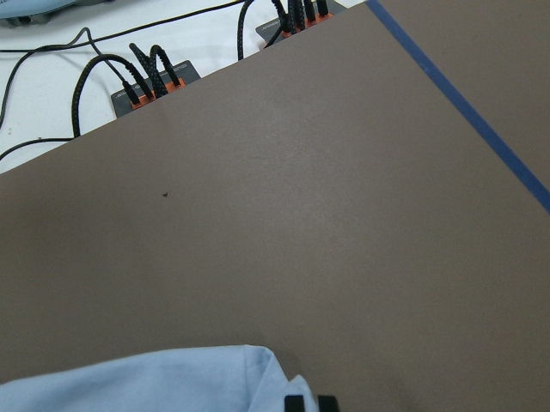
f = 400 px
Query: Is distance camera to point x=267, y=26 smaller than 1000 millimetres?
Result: Yes.
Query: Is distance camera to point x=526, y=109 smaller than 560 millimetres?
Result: Yes.
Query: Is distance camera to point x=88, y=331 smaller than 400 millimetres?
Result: Yes.
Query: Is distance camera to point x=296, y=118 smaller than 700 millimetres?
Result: Yes.
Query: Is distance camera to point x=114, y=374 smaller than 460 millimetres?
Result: Yes.
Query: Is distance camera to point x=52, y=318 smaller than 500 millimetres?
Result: Yes.
